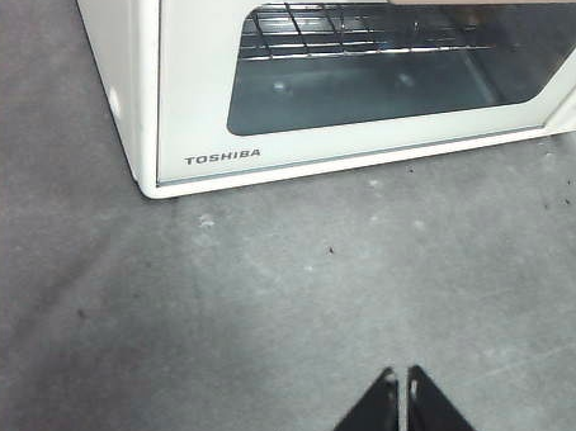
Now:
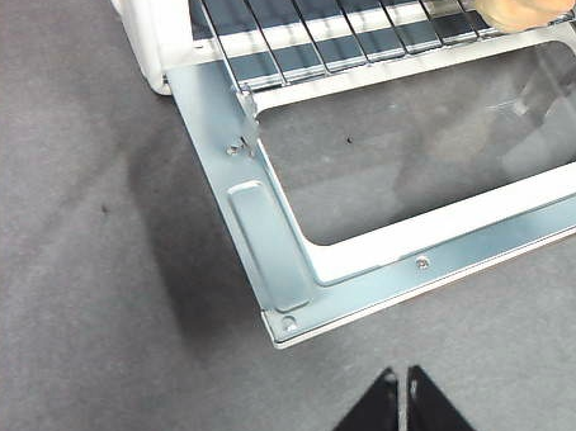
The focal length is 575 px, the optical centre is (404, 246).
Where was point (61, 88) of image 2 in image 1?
[43, 184]
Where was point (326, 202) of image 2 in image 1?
[307, 311]
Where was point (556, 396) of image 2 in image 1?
out of view
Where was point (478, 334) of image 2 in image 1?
out of view
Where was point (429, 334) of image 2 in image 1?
out of view
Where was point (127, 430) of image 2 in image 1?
out of view
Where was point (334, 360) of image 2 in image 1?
out of view
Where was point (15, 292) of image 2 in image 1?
out of view
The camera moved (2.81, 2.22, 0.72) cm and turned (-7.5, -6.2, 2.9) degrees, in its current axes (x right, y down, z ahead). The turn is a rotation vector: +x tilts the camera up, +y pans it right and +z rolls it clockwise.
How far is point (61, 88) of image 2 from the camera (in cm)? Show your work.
In image 1: (43, 184)
Lens distortion: small
Without the rotation = (43, 184) rotated by (7.5, 6.2, -2.9) degrees = (114, 129)
Disparity in x = 114 − 61 = 53 px
Pixels from centre = 114 − 404 = -290 px
Depth = (focal length × move right − pixels from centre × move ahead) ÷ disparity = (575 × 2.81 − (-290) × 0.72) ÷ 53 = (1615.75 − (-208.8)) ÷ 53 = 1824.55 ÷ 53 = 34.4 cm
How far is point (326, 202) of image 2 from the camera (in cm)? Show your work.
In image 1: (307, 311)
Lens distortion: small
Without the rotation = (307, 311) rotated by (7.5, 6.2, -2.9) degrees = (372, 238)
Disparity in x = 372 − 326 = 46 px
Pixels from centre = 372 − 404 = -32 px
Depth = (focal length × move right − pixels from centre × move ahead) ÷ disparity = (575 × 2.81 − (-32) × 0.72) ÷ 46 = (1615.75 − (-23.04)) ÷ 46 = 1638.79 ÷ 46 = 35.6 cm
